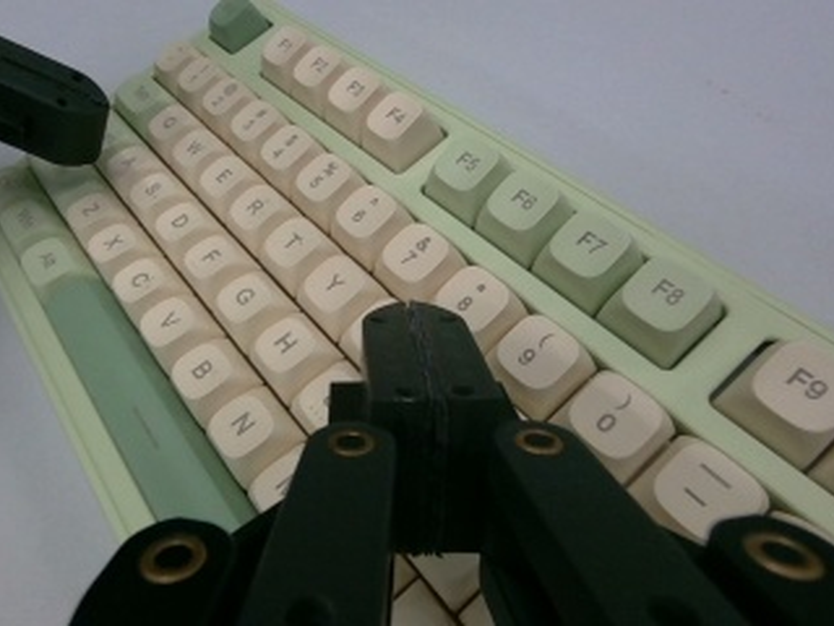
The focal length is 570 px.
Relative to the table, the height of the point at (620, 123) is 0.0 centimeters.
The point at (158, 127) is 3.0 centimeters above the table.
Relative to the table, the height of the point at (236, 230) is 2.7 centimeters.
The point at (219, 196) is 3.0 centimeters above the table.
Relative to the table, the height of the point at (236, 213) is 3.0 centimeters.
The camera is 14.3 centimeters above the table.
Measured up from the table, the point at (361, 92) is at 3.8 centimeters.
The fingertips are 4.4 centimeters off the table.
